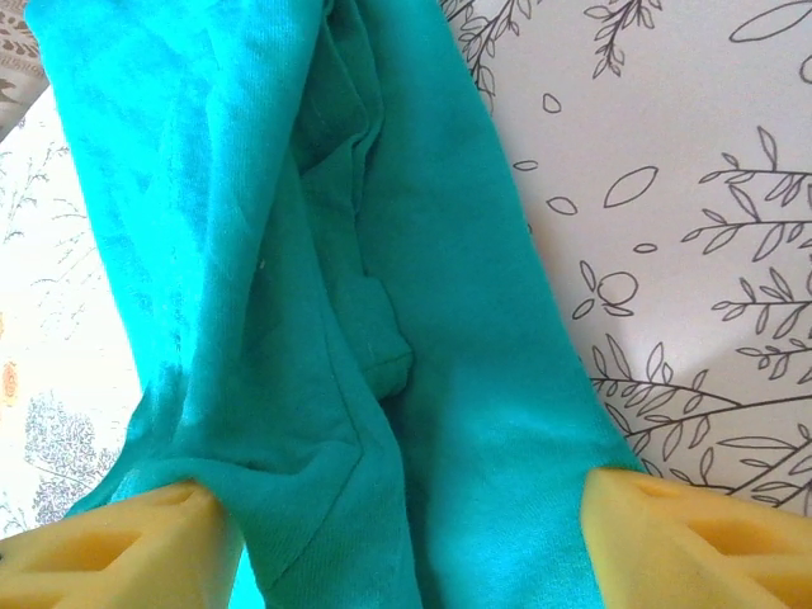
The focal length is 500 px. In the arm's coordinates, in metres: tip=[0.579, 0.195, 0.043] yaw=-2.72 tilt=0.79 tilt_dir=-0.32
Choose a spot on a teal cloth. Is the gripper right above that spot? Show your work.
Teal cloth: pixel (359, 367)
Going straight down, the gripper lands at: (457, 473)
Error right in the picture ≈ -0.017 m
Error up in the picture ≈ 0.023 m
Picture right, in the arm's axes = (cos(yaw), sin(yaw)) = (cos(-2.72), sin(-2.72)) = (-0.912, -0.409)
Picture up, in the arm's axes = (-sin(yaw), cos(yaw)) = (0.409, -0.912)
Move = error right × picture right + error up × picture up = -0.017 × (-0.912, -0.409) + 0.023 × (0.409, -0.912) = (0.025, -0.014) m
Goal = tip + move = (0.579, 0.195) + (0.025, -0.014) = (0.604, 0.181) m
Length of the move = √(0.025² + (-0.014)²) = 0.029 m
Lined up (within 0.02 m)? 0.029 ≥ 0.02, so no
